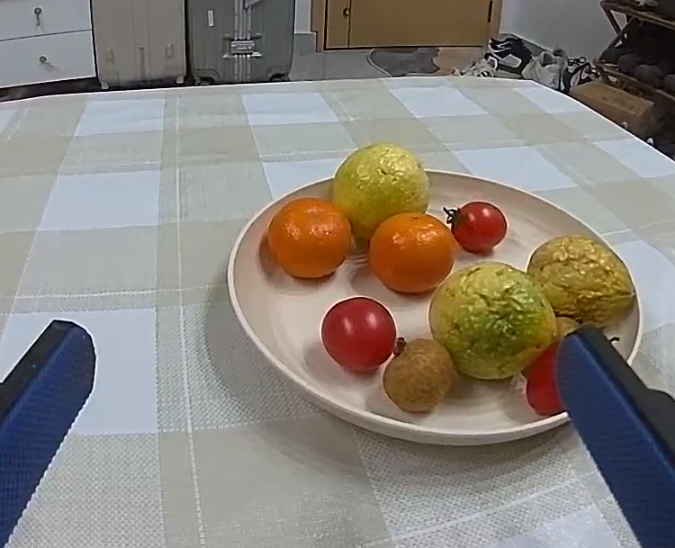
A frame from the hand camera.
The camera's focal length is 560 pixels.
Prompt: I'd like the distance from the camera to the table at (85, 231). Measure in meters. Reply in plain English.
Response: Depth: 0.339 m.

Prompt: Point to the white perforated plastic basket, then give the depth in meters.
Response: I don't see any white perforated plastic basket in this image.

